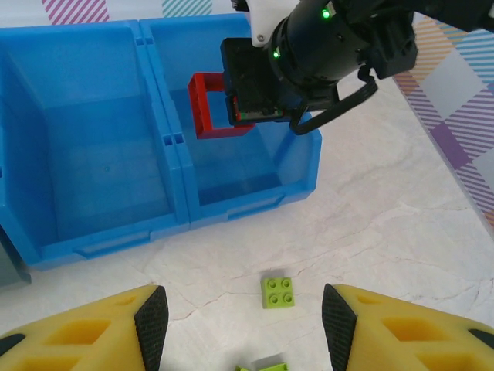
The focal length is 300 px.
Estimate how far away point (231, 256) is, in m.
0.363
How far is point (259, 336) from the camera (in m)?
0.331
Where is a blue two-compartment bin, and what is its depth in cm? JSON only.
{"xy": [106, 171], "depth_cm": 37.8}
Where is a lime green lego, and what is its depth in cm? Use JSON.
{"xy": [276, 287], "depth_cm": 33.8}
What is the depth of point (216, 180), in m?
0.400
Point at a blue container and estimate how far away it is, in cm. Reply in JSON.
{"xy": [261, 170], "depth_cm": 41.8}
